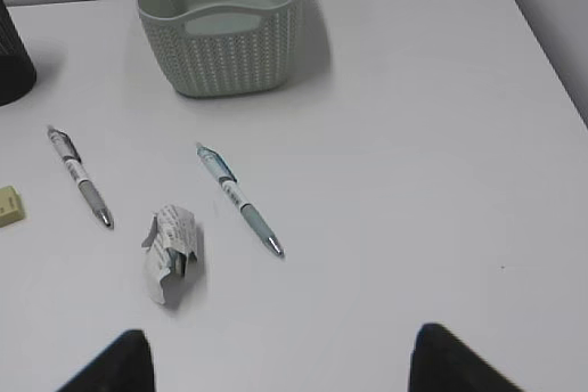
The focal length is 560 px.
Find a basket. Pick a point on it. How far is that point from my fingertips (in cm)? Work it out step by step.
Where the fingertips would meet: at (283, 369), depth ~ 12.1 cm
Basket: at (214, 48), depth ~ 48.9 cm
Ahead = object depth - fingertip depth = 48.9 - 12.1 = 36.8 cm
Right of the fingertips ~ -6.4 cm
Down from the fingertips ~ -20.3 cm
Distance = sqrt(ahead**2 + right**2 + down**2) = sqrt(36.8**2 + (-6.4)**2 + (-20.3)**2) = 42.5 cm
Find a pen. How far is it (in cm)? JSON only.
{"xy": [212, 160], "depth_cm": 48.0}
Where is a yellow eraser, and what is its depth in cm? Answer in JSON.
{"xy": [5, 202], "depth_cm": 45.6}
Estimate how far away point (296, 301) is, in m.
0.396
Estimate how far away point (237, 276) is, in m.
0.412
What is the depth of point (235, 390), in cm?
35.8
